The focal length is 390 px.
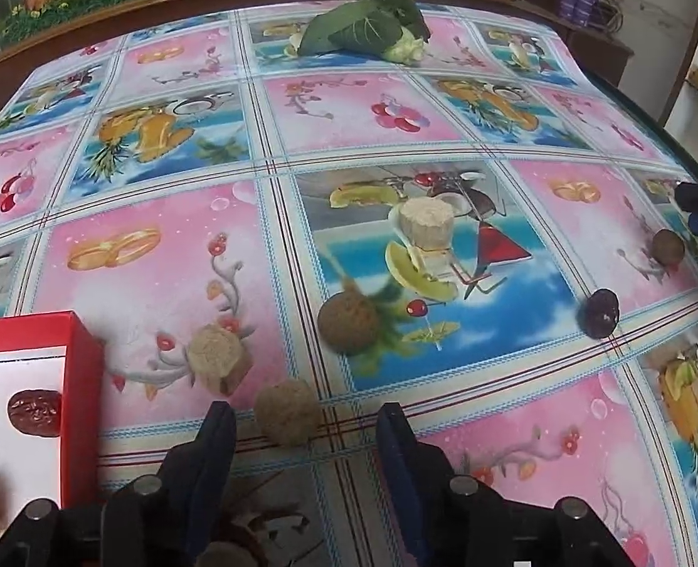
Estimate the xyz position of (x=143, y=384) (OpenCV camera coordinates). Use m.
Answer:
(-0.077, 0.038, 0.128)

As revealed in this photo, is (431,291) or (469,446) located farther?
(431,291)

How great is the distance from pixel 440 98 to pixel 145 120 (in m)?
0.236

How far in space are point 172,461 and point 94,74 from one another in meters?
0.431

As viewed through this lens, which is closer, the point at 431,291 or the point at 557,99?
the point at 431,291

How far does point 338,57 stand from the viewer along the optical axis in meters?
0.337

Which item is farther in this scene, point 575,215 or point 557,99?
point 557,99

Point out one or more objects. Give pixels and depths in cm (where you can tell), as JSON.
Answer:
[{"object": "red box", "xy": [84, 388], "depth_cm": 10.7}, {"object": "leafy cauliflower", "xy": [366, 31], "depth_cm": 31.6}, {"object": "tan cylinder", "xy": [427, 221], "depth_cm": 17.0}, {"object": "tan round ball", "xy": [288, 410], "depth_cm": 11.6}, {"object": "brown round fruit", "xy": [666, 247]}, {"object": "dark purple fruit", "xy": [597, 313], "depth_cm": 15.2}]

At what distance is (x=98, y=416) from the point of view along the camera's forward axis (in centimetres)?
11.4

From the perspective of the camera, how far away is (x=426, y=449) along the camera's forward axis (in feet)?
0.300

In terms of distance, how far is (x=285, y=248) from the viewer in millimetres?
174

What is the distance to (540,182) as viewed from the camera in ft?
0.752

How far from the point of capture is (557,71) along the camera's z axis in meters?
0.417

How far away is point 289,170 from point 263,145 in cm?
3.3

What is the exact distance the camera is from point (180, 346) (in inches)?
5.50

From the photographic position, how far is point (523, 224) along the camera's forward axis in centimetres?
20.0

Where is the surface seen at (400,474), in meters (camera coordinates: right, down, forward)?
(0.014, 0.046, 0.086)

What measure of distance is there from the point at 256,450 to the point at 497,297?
12.0 cm
